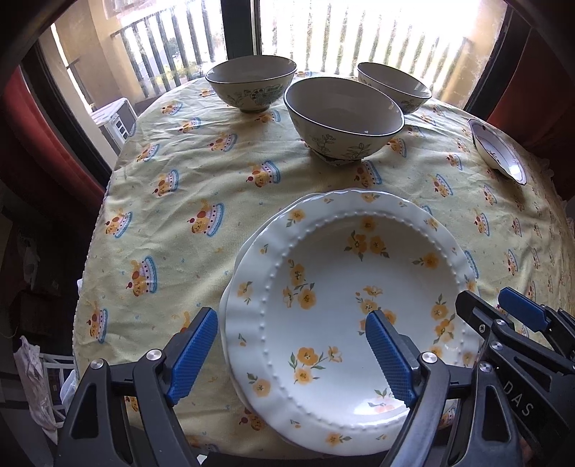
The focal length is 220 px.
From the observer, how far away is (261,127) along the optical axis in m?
0.256

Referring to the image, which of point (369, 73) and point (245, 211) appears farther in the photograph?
point (369, 73)

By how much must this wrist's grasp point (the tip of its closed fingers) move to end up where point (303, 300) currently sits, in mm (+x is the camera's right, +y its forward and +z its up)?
(10, 29, -1)

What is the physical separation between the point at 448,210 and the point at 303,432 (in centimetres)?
27.5

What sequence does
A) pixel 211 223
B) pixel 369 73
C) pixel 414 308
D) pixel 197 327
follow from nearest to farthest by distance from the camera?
pixel 197 327 → pixel 414 308 → pixel 211 223 → pixel 369 73

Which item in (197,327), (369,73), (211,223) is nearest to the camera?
(197,327)

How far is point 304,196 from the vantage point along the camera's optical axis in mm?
210

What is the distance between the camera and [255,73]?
0.838ft

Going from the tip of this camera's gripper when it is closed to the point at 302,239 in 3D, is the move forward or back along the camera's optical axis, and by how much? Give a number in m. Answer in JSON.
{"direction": "forward", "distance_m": 0.026}

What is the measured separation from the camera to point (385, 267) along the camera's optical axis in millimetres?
172

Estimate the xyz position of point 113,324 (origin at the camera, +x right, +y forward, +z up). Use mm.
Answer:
(-170, 154, -71)

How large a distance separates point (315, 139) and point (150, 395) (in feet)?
0.699

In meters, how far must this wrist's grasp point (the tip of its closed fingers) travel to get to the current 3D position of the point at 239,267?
0.044

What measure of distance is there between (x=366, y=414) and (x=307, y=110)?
0.288 meters

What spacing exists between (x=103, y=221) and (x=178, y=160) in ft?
0.403

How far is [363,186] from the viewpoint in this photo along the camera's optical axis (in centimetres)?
22.3

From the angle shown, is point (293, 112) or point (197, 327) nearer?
point (197, 327)

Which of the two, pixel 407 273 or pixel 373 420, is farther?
pixel 407 273

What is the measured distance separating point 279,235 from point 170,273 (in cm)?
11.1

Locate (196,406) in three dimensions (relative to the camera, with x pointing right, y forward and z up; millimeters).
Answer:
(-77, 137, -128)

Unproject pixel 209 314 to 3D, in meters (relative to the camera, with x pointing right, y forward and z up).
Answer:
(-0.043, 0.110, -0.034)

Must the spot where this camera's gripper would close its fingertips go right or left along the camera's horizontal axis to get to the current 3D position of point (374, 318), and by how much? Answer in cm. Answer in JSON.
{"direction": "right", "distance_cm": 4.4}

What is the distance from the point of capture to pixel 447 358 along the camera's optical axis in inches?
4.97

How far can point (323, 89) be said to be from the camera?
20.8cm

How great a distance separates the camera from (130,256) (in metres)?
0.184

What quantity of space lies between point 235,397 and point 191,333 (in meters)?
0.095

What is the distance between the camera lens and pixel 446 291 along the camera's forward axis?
0.492 feet
